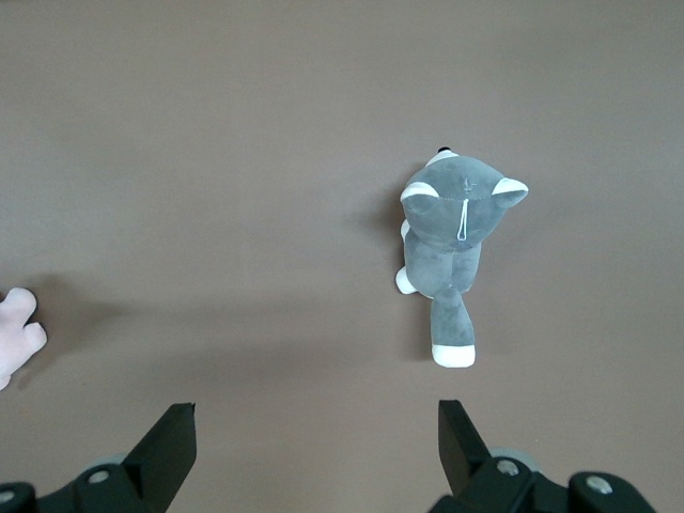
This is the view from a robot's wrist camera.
| fingers-to-toy at column 454, row 202 vertical offset, gripper frame | Up 0.09 m. |
| fingertip plane to the toy at column 454, row 202 | 0.30 m. |
| the toy at column 454, row 202 left or right of hand | Right. |
